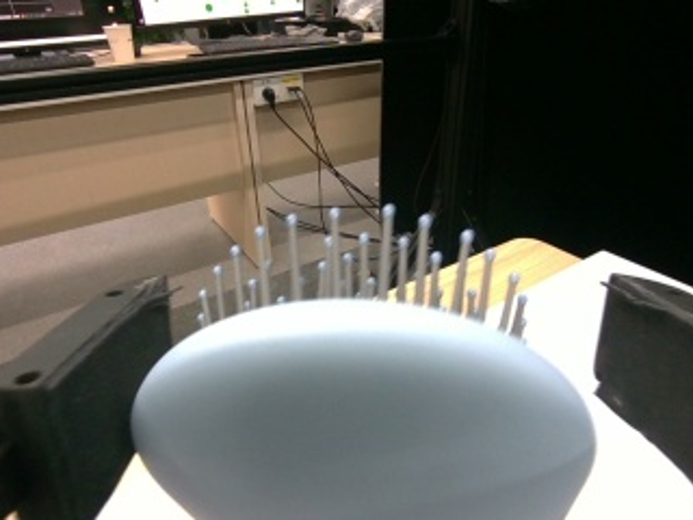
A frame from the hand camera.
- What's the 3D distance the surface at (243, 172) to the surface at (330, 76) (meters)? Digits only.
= 0.45
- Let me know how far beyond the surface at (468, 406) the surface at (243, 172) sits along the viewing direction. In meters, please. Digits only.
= 1.57
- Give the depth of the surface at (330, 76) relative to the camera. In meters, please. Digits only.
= 1.64
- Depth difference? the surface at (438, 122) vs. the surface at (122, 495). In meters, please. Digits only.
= 1.10
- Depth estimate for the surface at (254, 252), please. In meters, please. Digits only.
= 1.84
